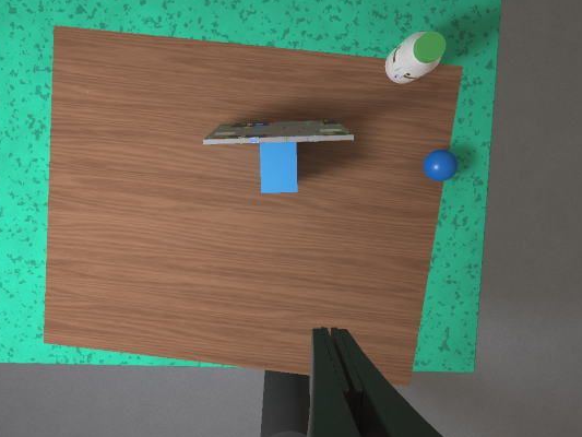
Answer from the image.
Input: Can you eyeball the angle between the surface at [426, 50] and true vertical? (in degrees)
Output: 89
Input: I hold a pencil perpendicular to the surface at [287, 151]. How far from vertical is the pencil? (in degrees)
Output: 0
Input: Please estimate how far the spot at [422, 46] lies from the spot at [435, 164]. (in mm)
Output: 148
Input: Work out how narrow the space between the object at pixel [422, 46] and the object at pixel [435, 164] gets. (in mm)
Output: 93
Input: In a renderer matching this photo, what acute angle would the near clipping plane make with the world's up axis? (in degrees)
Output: 80
